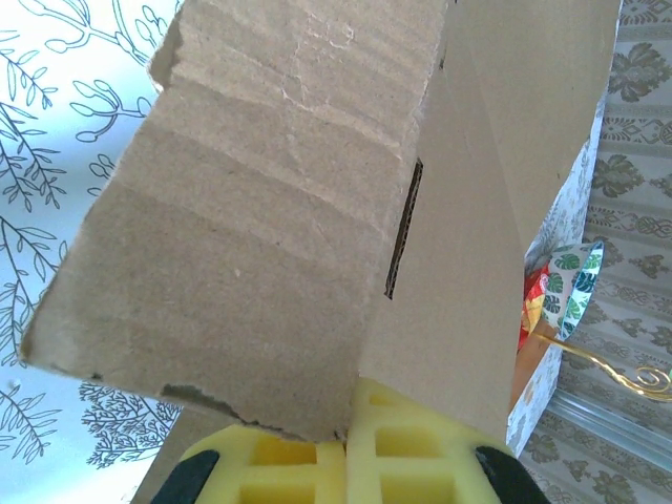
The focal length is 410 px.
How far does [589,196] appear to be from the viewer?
0.617 m

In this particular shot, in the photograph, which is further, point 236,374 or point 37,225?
point 37,225

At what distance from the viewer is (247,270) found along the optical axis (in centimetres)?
6.7

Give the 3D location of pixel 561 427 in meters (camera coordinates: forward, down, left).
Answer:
(0.890, 0.385, -0.487)

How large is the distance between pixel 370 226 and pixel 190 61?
4.2 centimetres

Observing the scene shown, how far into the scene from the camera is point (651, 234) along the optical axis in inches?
23.19

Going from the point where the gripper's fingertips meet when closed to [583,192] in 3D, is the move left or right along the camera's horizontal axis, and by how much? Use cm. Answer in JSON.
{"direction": "right", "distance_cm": 33.8}

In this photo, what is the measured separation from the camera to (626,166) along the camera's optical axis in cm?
55.7

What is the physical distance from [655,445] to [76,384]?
102.6 cm

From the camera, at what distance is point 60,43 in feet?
0.355

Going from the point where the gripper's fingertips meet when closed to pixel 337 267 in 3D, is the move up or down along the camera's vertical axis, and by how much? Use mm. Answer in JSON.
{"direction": "up", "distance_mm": 32}

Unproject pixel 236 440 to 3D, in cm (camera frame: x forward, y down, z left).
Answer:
(6.7, 3.1, 1.7)

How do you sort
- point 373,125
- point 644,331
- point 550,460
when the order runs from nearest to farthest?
point 373,125
point 644,331
point 550,460

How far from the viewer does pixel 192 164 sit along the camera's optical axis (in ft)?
0.215

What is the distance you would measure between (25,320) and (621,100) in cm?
63.8

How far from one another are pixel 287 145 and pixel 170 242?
0.027m

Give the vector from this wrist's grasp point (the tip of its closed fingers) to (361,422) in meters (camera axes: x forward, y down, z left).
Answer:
(-0.023, -0.005, -0.002)

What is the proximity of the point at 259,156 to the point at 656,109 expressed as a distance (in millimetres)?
610

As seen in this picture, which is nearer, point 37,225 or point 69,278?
point 69,278

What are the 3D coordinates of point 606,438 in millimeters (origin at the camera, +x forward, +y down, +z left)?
(846, 388, -558)

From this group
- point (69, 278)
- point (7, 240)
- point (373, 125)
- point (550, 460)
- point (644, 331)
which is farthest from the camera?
point (550, 460)

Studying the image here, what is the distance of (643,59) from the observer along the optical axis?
0.478m

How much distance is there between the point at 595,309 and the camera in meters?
0.728

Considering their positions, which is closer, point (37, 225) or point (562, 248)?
point (37, 225)

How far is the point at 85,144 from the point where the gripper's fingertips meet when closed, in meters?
0.104

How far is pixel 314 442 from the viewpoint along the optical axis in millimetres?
70

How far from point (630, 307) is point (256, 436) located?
79.2 centimetres
